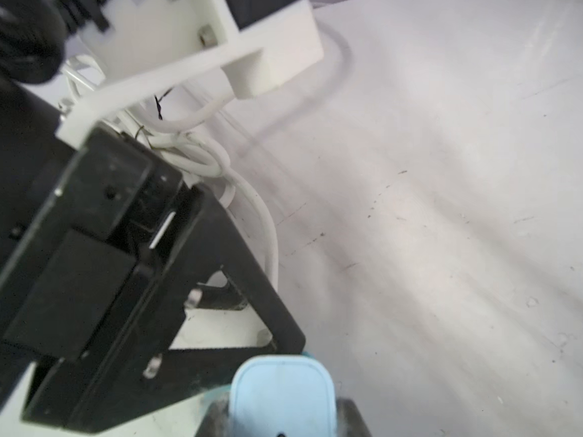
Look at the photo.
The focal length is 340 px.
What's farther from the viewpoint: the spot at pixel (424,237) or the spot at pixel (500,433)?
the spot at pixel (424,237)

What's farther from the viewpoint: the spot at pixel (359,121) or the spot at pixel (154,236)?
the spot at pixel (359,121)

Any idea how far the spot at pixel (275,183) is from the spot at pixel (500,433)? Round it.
0.17 m

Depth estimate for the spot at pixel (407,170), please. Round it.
0.22 m

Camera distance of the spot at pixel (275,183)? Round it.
0.23 m

